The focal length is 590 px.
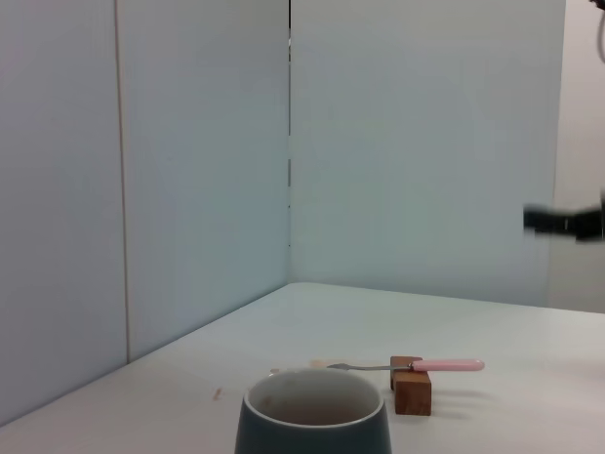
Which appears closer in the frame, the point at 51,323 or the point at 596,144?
the point at 51,323

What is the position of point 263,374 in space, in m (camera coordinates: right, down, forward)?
(-0.039, 0.148, 0.596)

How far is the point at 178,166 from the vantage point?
0.685m

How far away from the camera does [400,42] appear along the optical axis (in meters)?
0.894

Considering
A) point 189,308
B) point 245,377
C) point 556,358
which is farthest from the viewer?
point 189,308

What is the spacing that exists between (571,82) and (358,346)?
159.6 centimetres

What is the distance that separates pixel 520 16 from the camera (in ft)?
2.761

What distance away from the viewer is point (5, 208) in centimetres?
47.8

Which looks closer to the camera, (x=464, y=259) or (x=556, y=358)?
(x=556, y=358)

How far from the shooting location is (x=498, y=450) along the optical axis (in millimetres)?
450

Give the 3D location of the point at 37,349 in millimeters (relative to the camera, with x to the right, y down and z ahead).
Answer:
(-229, 106, 516)

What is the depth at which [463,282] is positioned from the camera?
2.974 feet

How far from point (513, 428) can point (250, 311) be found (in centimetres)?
41.3

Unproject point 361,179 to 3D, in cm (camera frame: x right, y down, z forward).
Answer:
(9.3, -7.5, 93.6)

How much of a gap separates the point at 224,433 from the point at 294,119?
0.590 meters

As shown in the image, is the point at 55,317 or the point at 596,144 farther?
the point at 596,144

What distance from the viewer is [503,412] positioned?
51.3 cm

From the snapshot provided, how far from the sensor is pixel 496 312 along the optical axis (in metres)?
0.812

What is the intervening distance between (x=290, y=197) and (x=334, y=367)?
412mm

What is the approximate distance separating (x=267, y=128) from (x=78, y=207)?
1.293ft

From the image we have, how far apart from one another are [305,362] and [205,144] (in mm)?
295

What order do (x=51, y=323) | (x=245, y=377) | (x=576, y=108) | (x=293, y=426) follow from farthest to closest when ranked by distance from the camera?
(x=576, y=108), (x=245, y=377), (x=51, y=323), (x=293, y=426)

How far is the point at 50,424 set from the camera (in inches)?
19.33
